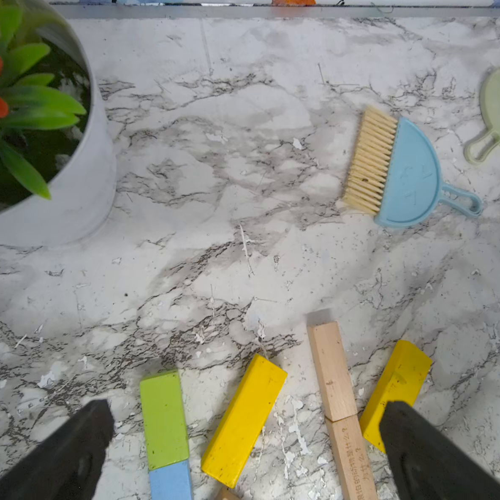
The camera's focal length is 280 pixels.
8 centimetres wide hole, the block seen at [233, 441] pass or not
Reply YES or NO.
YES
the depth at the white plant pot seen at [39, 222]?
Somewhere near 15.2 centimetres.
